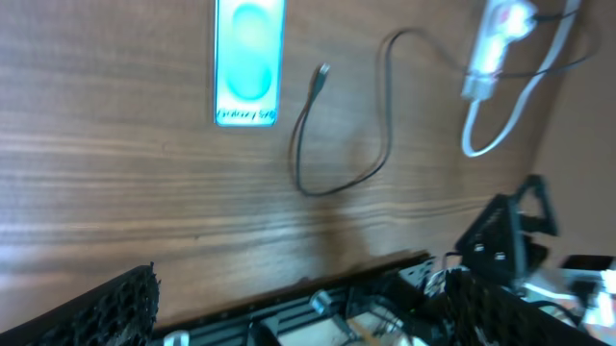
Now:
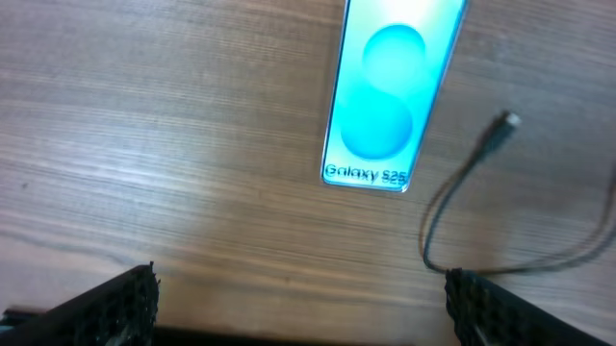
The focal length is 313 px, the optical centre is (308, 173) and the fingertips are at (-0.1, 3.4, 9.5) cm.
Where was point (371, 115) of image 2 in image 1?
[244, 66]
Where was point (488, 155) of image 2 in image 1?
[317, 95]
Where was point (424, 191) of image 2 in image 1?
[287, 127]
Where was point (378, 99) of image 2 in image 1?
[247, 54]
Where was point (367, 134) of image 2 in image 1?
[244, 81]
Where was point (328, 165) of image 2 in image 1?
[220, 109]
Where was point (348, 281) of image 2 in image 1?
[248, 223]
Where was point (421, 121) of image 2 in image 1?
[275, 70]
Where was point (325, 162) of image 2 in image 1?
[217, 108]
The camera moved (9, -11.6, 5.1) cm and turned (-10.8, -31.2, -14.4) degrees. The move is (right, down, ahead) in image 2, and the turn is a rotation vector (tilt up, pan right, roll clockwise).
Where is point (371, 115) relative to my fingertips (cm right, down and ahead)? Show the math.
In image 1: (244, 66)
Lens distortion: small
With the camera's turn undone = (244, 66) rotated by (10.8, 31.2, 14.4) degrees = (464, -8)
Parallax in y = -8 - 115 = -123 px
Pixels from centre = -8 - 173 = -181 px
Depth = (focal length * move down - pixels from centre * move ahead) / parallax = (313 * (-11.6) - (-181) * 5.1) / (-123) = (-3630.8 - (-923.1)) / (-123) = -2707.7 / (-123) = 22.0 cm
Right of the camera = (x - centre x) * depth / focal length = (371 - 308) * 22.0 / 313 = 4.4 cm
Down from the camera = (y - centre y) * depth / focal length = (115 - 173) * 22.0 / 313 = -4.1 cm
Offset = (right, down, depth) - fingertips = (4.4, -4.1, 22.0) - (-0.1, 3.4, 9.5) = (4.5, -7.5, 12.5) cm
If I closed now, would that point be between the fingertips? no
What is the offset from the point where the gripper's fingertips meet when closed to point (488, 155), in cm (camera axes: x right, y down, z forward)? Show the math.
In image 1: (317, 95)
Lens distortion: small
With the camera's turn undone = (317, 95) rotated by (10.8, 31.2, 14.4) degrees = (554, 34)
Parallax in y = 34 - 155 = -121 px
Pixels from centre = 34 - 173 = -139 px
Depth = (focal length * move down - pixels from centre * move ahead) / parallax = (313 * (-11.6) - (-139) * 5.1) / (-121) = (-3630.8 - (-708.9)) / (-121) = -2921.9 / (-121) = 24.1 cm
Right of the camera = (x - centre x) * depth / focal length = (488 - 308) * 24.1 / 313 = 13.9 cm
Down from the camera = (y - centre y) * depth / focal length = (155 - 173) * 24.1 / 313 = -1.4 cm
Offset = (right, down, depth) - fingertips = (13.9, -1.4, 24.1) - (-0.1, 3.4, 9.5) = (14.0, -4.8, 14.6) cm
If I closed now, would that point be between the fingertips? no
